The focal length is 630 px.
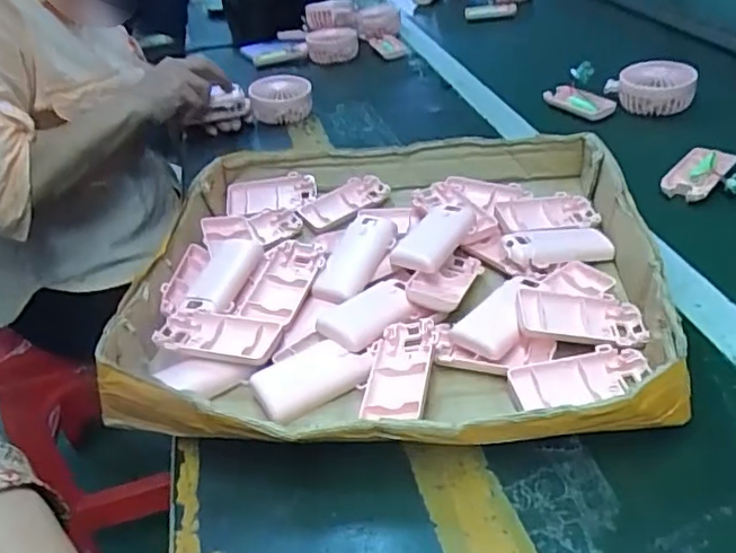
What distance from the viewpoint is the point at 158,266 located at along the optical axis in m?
0.549

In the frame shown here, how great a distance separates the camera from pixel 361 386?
467 mm

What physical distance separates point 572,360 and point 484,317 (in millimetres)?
78

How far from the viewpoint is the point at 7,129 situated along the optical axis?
0.703 m

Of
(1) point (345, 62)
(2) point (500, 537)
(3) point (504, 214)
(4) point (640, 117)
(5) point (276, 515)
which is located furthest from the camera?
(1) point (345, 62)

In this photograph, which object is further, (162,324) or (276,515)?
(162,324)

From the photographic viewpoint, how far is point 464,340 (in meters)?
0.469

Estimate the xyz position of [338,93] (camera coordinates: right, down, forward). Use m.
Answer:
(-0.055, -0.343, 1.187)

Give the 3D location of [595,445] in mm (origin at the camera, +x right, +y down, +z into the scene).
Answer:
(150, 111, 416)

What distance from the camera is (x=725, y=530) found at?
0.356 m

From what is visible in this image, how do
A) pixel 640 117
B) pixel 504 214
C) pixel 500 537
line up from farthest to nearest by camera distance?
pixel 640 117
pixel 504 214
pixel 500 537

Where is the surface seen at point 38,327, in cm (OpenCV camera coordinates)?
(-49.3, 7.7, 95.9)

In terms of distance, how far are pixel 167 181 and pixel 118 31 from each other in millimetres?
248

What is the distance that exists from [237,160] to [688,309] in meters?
0.467

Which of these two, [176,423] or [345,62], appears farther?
[345,62]

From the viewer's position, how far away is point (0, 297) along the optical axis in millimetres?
929

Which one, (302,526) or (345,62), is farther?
(345,62)

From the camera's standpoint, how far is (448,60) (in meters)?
1.104

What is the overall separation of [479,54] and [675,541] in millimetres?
1169

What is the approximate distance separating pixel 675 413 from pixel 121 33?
3.246 feet

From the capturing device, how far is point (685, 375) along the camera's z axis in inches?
14.68

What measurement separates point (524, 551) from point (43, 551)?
248 millimetres

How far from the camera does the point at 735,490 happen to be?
0.372 meters
